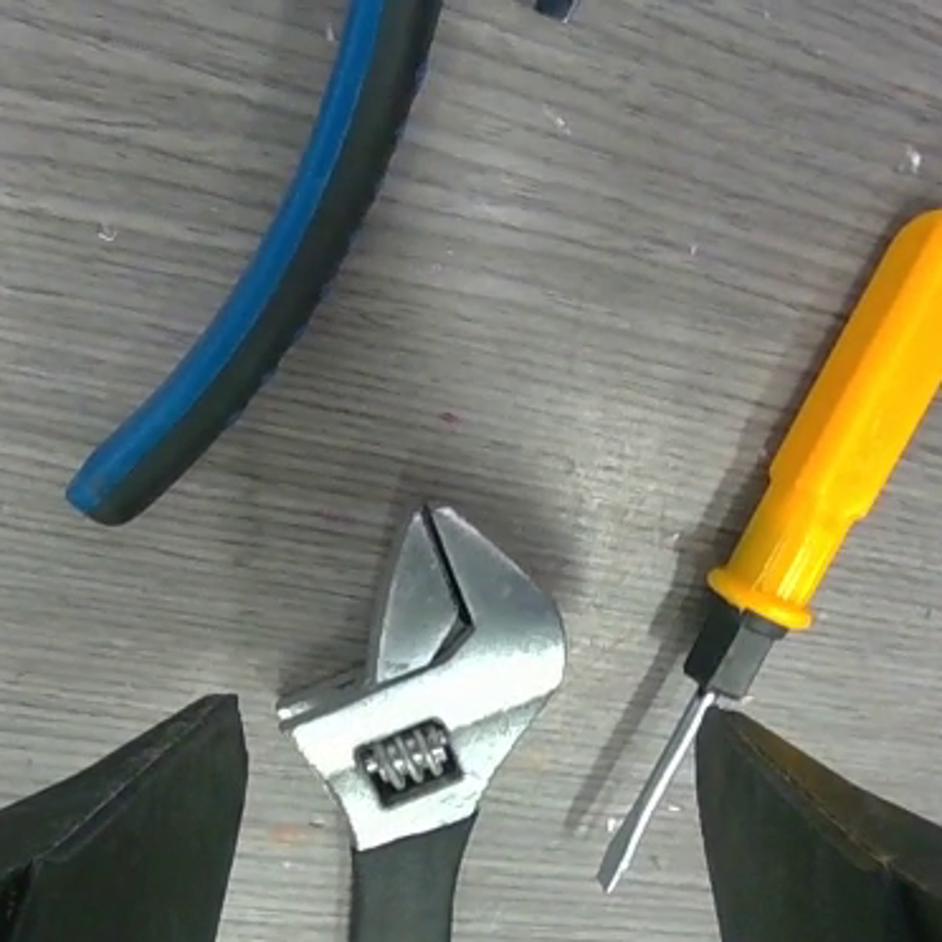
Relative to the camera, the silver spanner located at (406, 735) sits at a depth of 17.0 cm.
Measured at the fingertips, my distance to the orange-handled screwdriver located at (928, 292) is 10.0 cm.
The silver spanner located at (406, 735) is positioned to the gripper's left.
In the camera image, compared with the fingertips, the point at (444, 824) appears lower.
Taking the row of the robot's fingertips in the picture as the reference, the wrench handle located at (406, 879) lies below it.
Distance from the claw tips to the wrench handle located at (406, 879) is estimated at 5.0 cm.
